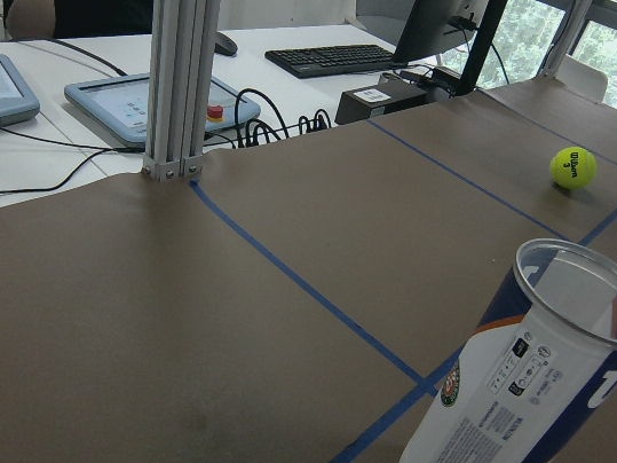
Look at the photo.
Operator: Which of the spot at (465, 384) and the spot @ (183, 64) is at the front, depth-wise?
Robot: The spot at (465, 384)
Operator: Looking at this photo, what's the depth of the spot at (25, 71)?
Robot: 997 millimetres
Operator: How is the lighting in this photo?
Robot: The scene is lit well enough to see clearly, with bright daylight coming through the windows in the background.
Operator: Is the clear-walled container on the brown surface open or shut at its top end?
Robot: It looks open
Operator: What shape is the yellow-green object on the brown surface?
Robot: Sphere
Operator: Estimate the distance that separates the spot at (134, 163) and the spot @ (183, 64).
Robot: 301 millimetres
